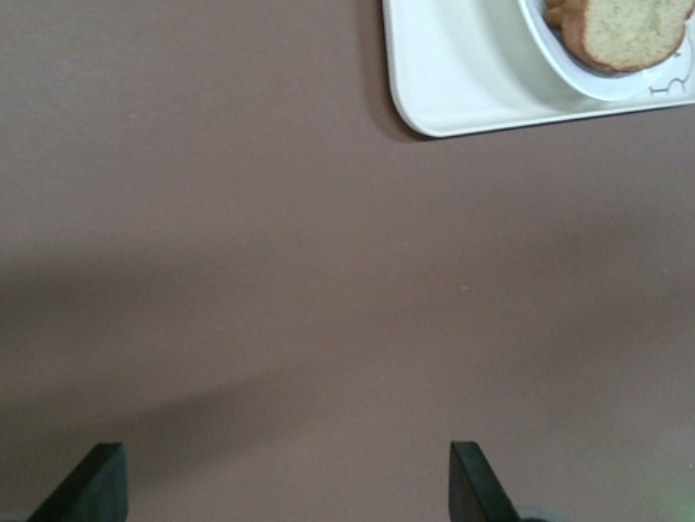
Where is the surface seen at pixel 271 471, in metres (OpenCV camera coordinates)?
(-0.044, 0.121, 0.315)

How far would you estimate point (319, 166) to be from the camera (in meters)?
0.30

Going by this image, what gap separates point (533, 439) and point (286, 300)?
10.43 inches

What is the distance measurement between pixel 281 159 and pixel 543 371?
285 millimetres

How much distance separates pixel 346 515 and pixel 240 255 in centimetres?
18.7

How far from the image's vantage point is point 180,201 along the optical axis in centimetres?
26.4

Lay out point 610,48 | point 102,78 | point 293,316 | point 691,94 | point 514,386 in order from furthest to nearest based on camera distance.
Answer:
1. point 691,94
2. point 514,386
3. point 610,48
4. point 293,316
5. point 102,78

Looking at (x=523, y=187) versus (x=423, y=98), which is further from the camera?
(x=523, y=187)

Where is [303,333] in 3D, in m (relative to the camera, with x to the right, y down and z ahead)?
(-0.026, 0.041, 0.314)

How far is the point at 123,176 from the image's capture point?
9.72 inches

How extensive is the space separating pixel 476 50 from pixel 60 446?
0.33 metres

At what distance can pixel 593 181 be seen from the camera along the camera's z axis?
453 millimetres

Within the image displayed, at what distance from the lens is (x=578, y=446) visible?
0.49m

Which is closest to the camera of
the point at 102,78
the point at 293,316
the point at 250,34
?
the point at 102,78

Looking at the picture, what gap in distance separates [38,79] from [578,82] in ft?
1.07

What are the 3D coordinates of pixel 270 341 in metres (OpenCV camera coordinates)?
(-0.043, 0.044, 0.303)

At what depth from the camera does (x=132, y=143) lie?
247 millimetres

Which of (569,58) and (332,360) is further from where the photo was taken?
(569,58)

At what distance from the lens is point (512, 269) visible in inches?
16.08

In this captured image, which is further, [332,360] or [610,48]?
[610,48]

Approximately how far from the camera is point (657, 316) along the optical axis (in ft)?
1.77

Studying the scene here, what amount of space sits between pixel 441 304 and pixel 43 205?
0.25m

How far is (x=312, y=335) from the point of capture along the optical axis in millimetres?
319
